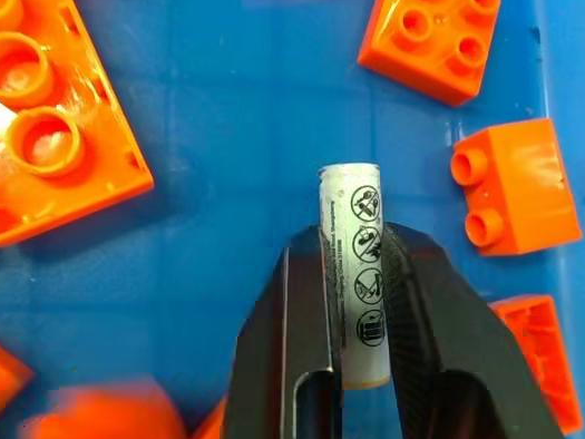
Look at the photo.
### The surface at (115, 405) or the surface at (207, 194): which one is farther away from the camera?
The surface at (207, 194).

### Report the point-to-point distance between the surface at (445, 148) and the surface at (557, 78). Roughly is fine.
45 mm.

### How far into the scene is the surface at (205, 293), counting from the camera? Roughly is fine.
106 mm.

### When you look at this picture and think about how far things are from the camera, which would you say is nearer, the surface at (557, 78) or the surface at (519, 240)?
The surface at (519, 240).

### From where this photo was taken, how far away is the surface at (445, 148)? Roughly is fine.
129 mm.

### Give me the depth of the surface at (174, 381). Roughly is fine.
102 mm.

